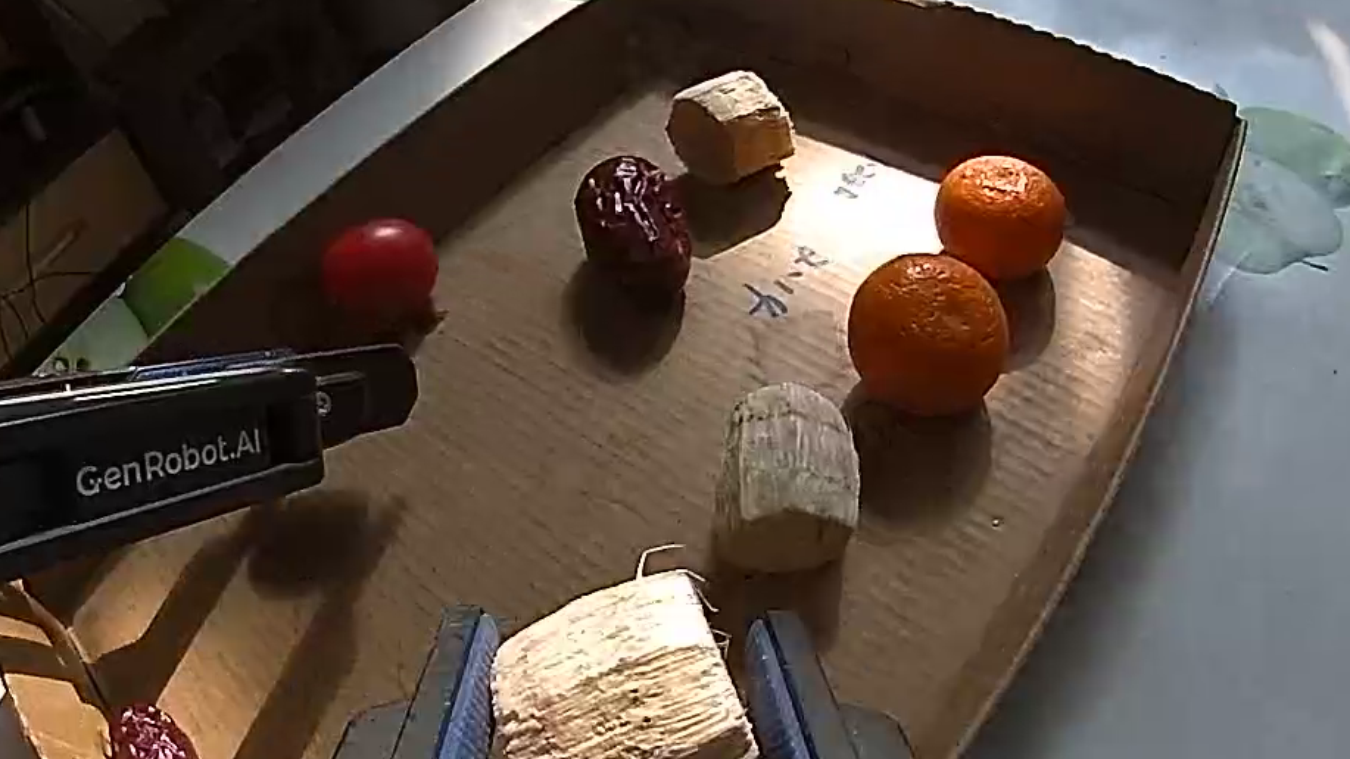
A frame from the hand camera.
Guess how far the pale sugarcane chunk at pixel x=623, y=725 is from the lens.
=> Maybe 10.8 centimetres.
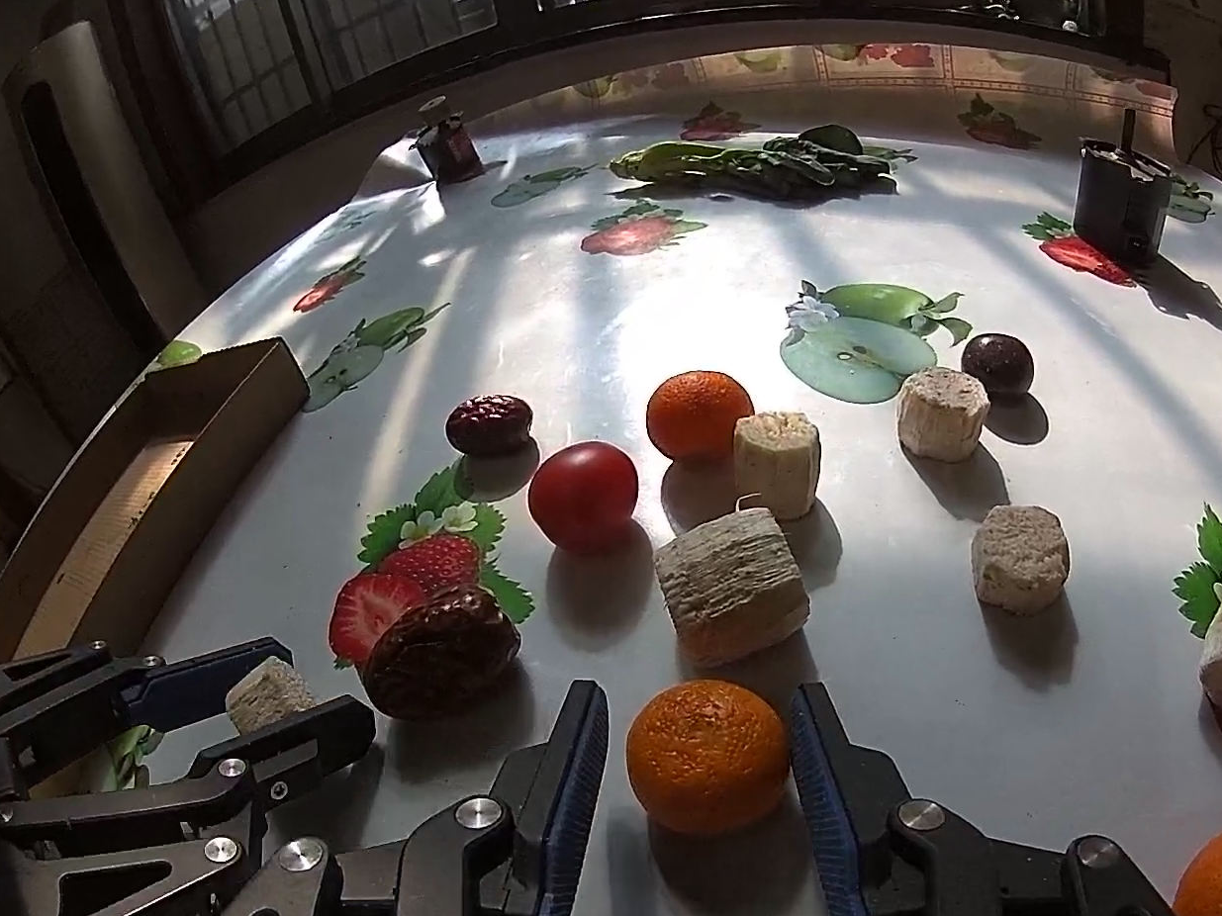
Guess how far the red tomato is from the lens.
=> Maybe 16.0 centimetres.
